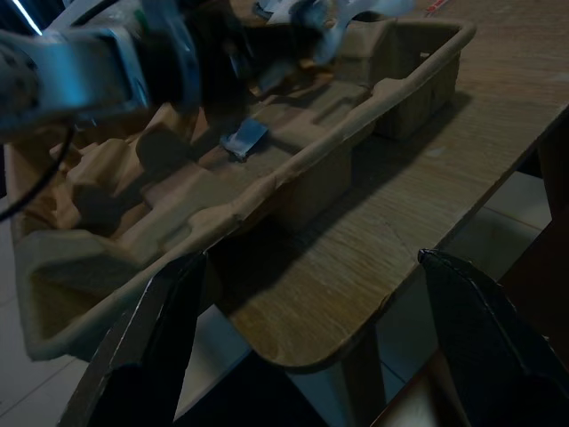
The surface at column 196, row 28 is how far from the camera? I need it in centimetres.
22.0 cm
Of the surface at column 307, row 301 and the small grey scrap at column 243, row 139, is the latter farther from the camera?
yes
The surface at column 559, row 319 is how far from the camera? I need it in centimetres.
14.5 cm
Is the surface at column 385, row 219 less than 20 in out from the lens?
yes
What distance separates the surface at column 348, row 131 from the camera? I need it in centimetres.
18.5 cm
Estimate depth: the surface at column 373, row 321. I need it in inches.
6.4 in
